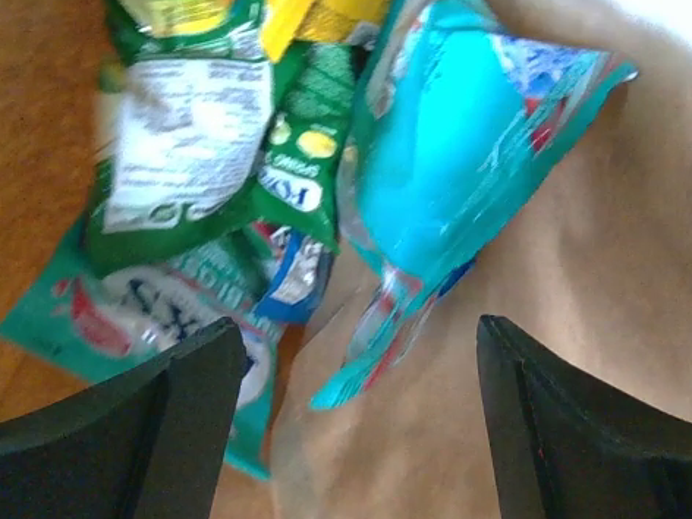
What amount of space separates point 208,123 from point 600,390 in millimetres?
189

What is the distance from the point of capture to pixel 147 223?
0.790 feet

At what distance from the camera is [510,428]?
11.3 cm

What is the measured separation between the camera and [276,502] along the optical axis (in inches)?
10.63

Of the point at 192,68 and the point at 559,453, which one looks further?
the point at 192,68

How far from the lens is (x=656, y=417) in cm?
7.9

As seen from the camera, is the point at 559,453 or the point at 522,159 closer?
the point at 559,453

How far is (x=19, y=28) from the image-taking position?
0.707 ft

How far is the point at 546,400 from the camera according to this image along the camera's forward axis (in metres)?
0.089

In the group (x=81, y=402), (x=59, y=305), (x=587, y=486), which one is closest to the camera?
(x=587, y=486)

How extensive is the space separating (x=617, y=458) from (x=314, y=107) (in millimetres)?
227

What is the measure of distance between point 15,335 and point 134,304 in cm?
4.6

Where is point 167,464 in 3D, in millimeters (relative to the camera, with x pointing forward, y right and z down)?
(100, -30, 35)

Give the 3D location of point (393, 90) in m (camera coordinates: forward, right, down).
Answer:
(0.181, 0.015, -0.054)

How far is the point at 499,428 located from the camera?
0.125 metres

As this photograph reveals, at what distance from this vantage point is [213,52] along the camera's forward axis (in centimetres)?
23.8

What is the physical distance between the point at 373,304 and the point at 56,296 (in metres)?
0.123
